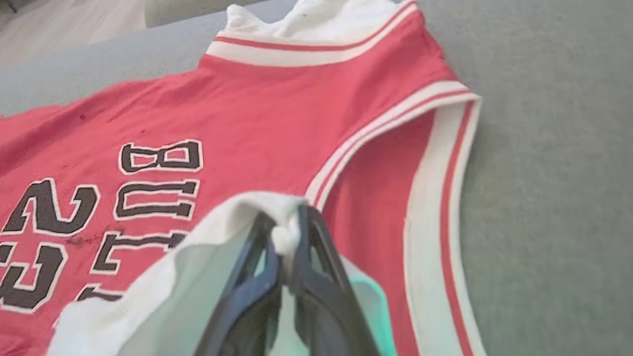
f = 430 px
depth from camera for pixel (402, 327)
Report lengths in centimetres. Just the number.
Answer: 16.3
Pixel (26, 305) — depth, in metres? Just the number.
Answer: 0.222
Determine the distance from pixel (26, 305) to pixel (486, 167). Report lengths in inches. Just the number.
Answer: 9.7
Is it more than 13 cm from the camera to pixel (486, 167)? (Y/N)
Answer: Y
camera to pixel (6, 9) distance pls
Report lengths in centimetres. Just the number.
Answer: 202.1
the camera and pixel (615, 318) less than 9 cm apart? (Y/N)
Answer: N
